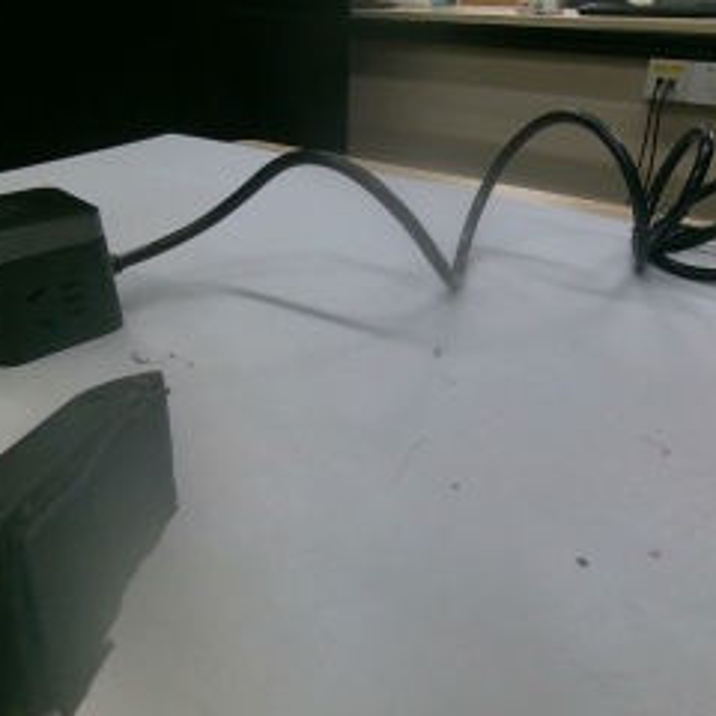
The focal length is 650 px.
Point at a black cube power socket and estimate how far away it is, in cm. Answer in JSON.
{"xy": [16, 243], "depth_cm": 25.8}
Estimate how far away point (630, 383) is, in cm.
26.5
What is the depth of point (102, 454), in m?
0.074
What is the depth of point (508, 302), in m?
0.329
